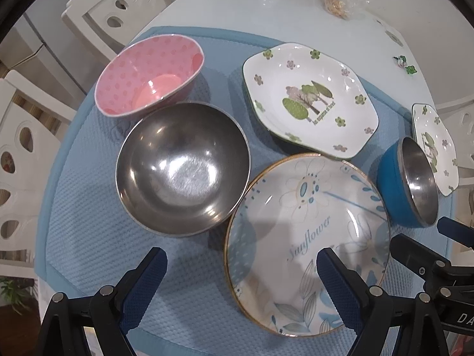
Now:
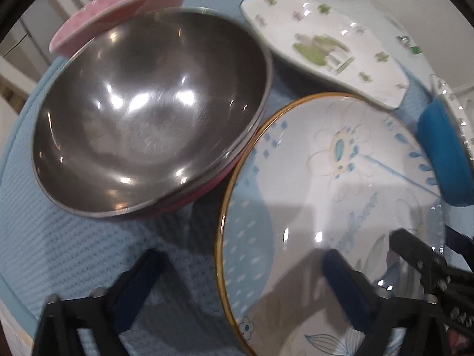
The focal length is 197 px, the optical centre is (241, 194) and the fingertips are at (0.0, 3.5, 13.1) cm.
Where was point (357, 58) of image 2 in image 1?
[336, 103]
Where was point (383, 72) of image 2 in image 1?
[357, 115]
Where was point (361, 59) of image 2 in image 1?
[340, 103]
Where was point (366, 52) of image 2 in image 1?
[346, 95]
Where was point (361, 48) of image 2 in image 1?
[343, 91]
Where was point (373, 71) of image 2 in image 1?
[348, 116]
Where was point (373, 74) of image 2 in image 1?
[347, 118]
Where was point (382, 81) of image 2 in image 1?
[354, 125]
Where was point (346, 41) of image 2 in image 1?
[331, 87]
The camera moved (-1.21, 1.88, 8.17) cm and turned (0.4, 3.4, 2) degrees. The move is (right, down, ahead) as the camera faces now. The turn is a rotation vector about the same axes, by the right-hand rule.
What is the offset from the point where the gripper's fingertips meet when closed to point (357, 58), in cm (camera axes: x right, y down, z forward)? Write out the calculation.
Same point in image 1: (336, 103)
Lens distortion: too large to triangulate
Depth by eye ≈ 13.8 cm
Right of the camera ≈ 11.8 cm
Down from the camera ≈ -13.9 cm
From the fingertips = (right, down, depth) − fingertips = (11.8, -13.9, 13.8) − (0.0, 3.5, 13.1) = (11.8, -17.4, 0.7) cm
Between the fingers? no
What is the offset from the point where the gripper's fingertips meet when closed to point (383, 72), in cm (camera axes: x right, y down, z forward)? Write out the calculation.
Same point in image 1: (357, 115)
Lens distortion: too large to triangulate
Depth by eye ≈ 14.2 cm
Right of the camera ≈ 15.7 cm
Down from the camera ≈ -13.5 cm
From the fingertips = (right, down, depth) − fingertips = (15.7, -13.5, 14.2) − (0.0, 3.5, 13.1) = (15.7, -17.0, 1.1) cm
Between the fingers? no
